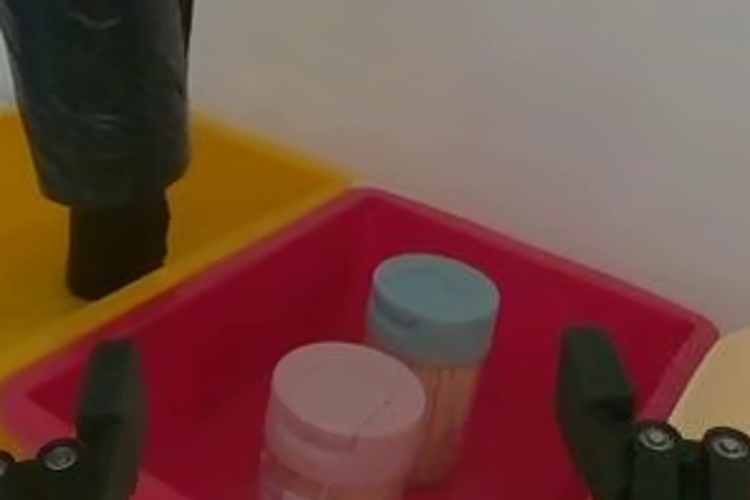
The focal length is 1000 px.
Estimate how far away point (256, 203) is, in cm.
52.7
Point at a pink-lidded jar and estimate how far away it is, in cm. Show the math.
Location: (344, 417)
Edges: (267, 443), (409, 467)
Span in pixels = √((409 − 267)² + (467 − 443)²) = 144 px
Real span ≈ 4.5 cm
Depth = focal length × real span ÷ span in pixels = 1000 × 4.5 ÷ 144 = 31.2 cm
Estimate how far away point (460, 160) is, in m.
0.54
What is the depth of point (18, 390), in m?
0.32
